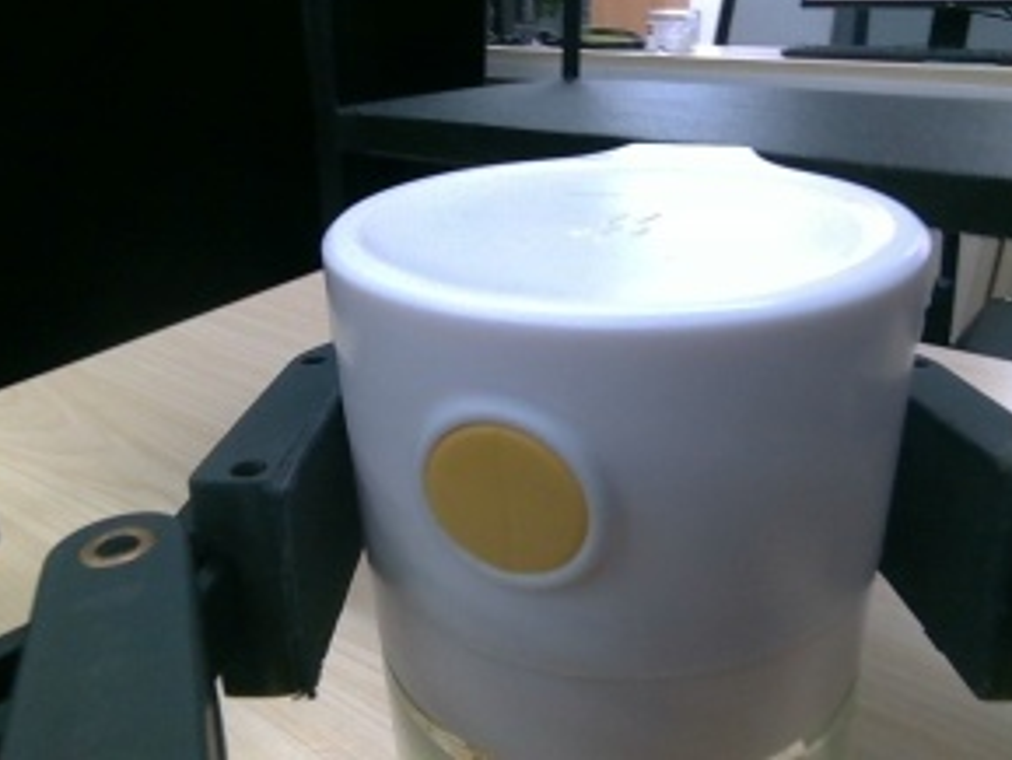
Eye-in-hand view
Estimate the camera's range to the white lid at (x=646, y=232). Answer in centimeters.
The camera is 7.2 cm from the white lid at (x=646, y=232).
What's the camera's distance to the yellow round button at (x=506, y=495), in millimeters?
Maybe 62 mm.
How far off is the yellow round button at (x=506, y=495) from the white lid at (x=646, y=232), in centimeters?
Looks like 2.8 cm.
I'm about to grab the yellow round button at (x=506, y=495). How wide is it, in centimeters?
Around 1.4 cm, I'd say.
